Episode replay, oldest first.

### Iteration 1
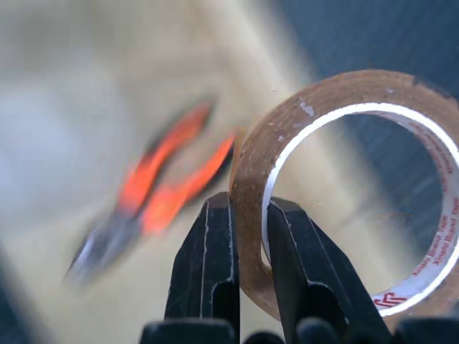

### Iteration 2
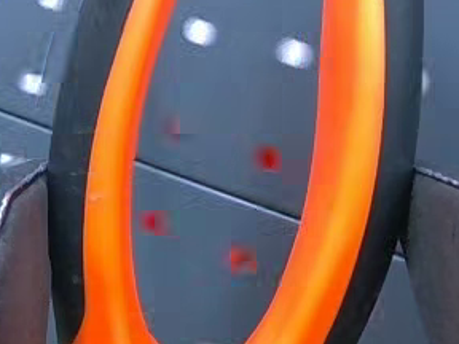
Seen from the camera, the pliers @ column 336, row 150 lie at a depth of 0.09m.
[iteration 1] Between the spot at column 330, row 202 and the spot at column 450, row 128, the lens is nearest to the spot at column 450, row 128.
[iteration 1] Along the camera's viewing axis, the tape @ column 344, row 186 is 0.27m out.
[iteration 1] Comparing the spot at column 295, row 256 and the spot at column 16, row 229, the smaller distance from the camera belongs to the spot at column 295, row 256.
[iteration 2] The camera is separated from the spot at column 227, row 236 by 0.17m.
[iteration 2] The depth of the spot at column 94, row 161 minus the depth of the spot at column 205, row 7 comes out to -0.08m.
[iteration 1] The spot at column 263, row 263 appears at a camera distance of 0.10m.
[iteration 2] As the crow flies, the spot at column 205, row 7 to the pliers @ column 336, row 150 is 0.09m.
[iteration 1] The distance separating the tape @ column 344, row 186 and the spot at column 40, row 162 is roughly 0.25m.
